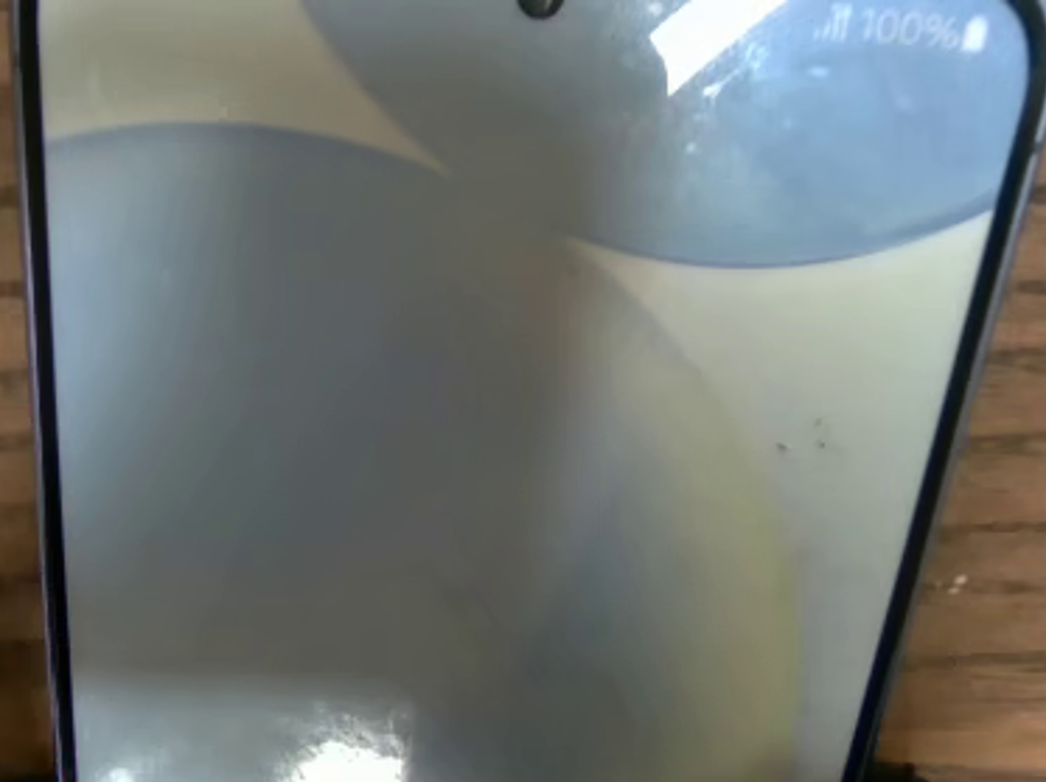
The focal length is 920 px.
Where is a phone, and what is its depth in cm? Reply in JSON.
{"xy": [517, 276], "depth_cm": 7.0}
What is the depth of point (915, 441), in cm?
7.5
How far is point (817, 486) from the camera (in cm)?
7.6
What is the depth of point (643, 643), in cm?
8.0
